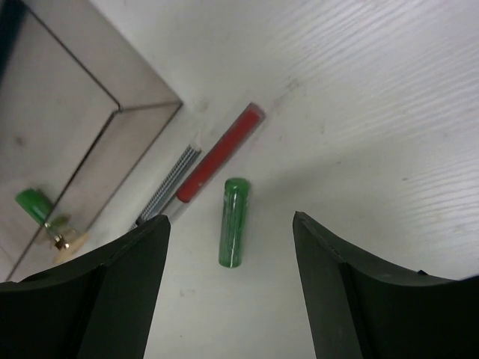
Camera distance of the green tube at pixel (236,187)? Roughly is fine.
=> around 21 centimetres
